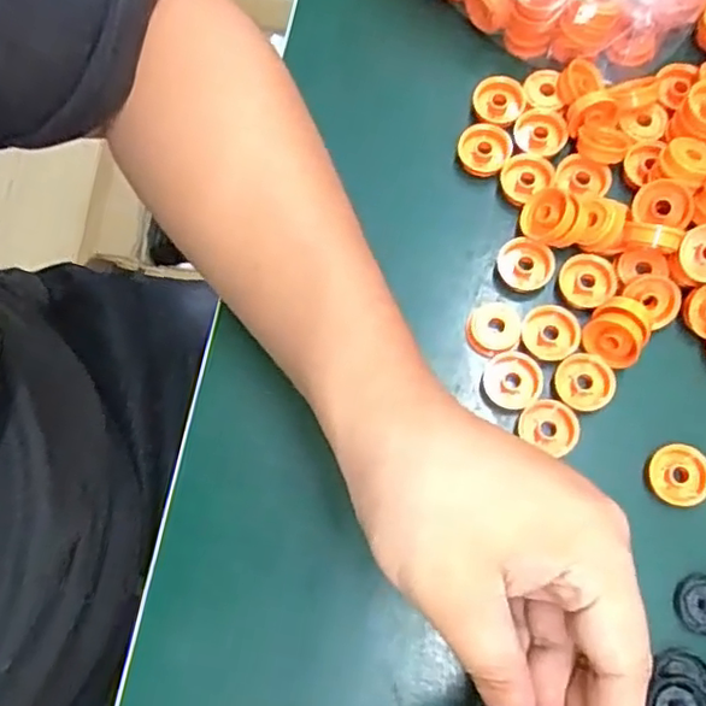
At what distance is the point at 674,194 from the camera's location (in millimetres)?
327

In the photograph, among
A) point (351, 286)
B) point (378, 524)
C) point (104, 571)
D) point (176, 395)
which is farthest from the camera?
point (176, 395)

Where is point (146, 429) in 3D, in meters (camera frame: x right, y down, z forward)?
(-0.129, 0.048, 0.450)

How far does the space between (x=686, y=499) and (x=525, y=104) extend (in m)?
0.202

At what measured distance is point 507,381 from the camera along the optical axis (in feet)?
1.079

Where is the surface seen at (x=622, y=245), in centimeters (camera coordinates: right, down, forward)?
(12.5, -5.0, 33.3)

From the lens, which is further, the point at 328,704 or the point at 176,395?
the point at 176,395

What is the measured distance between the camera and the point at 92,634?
406 millimetres

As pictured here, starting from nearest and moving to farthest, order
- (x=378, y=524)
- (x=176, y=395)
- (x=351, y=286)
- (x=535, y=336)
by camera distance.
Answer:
(x=378, y=524), (x=351, y=286), (x=535, y=336), (x=176, y=395)

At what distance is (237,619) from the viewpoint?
1.031ft

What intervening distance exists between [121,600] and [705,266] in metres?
0.357

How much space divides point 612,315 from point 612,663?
153 mm

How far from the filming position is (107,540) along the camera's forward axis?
419 millimetres

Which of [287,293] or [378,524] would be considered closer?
[378,524]

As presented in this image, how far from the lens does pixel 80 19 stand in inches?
11.10

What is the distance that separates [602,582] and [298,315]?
0.449 ft

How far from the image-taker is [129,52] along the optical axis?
0.303 metres

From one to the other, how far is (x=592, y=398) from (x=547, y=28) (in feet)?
0.603

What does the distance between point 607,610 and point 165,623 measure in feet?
0.625

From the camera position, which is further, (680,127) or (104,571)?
(104,571)

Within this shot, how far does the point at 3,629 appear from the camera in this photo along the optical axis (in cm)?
33.2

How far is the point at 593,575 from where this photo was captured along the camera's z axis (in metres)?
0.214

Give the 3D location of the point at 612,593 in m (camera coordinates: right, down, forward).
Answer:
(0.077, 0.072, 0.214)
